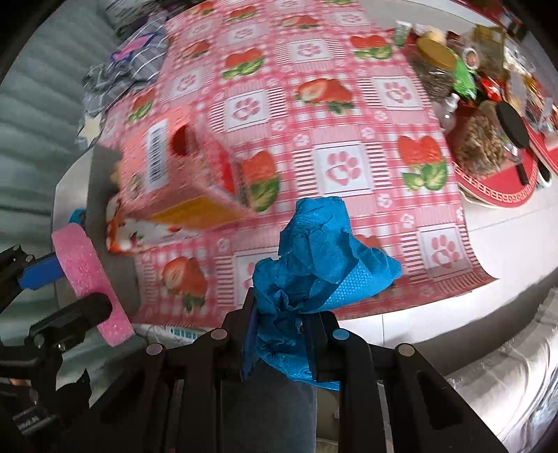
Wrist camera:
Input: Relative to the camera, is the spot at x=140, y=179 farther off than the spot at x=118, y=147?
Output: No.
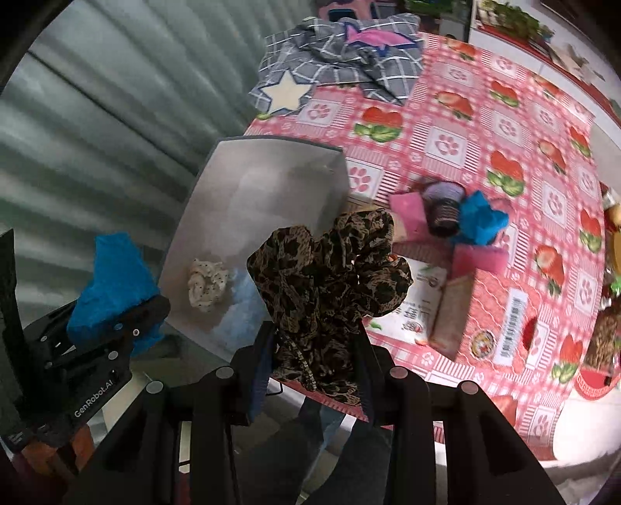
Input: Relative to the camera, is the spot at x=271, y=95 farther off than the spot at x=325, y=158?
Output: Yes.
